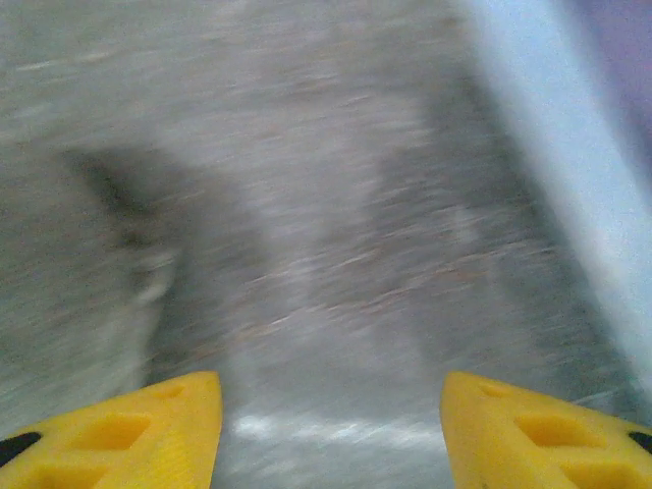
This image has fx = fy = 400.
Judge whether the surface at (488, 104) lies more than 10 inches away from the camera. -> no
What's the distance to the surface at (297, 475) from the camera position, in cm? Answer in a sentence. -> In camera coordinates, the surface at (297, 475) has a depth of 17.0 centimeters.
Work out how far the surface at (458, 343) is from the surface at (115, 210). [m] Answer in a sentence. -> In the real scene, the surface at (458, 343) and the surface at (115, 210) are separated by 0.150 meters, point to point.
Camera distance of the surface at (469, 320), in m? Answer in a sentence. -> The z-distance from the camera to the surface at (469, 320) is 0.145 meters.
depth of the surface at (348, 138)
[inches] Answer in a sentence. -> The surface at (348, 138) appears at a camera distance of 5.7 inches.
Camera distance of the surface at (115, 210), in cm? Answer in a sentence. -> The distance between the lens and the surface at (115, 210) is 16.8 centimeters.
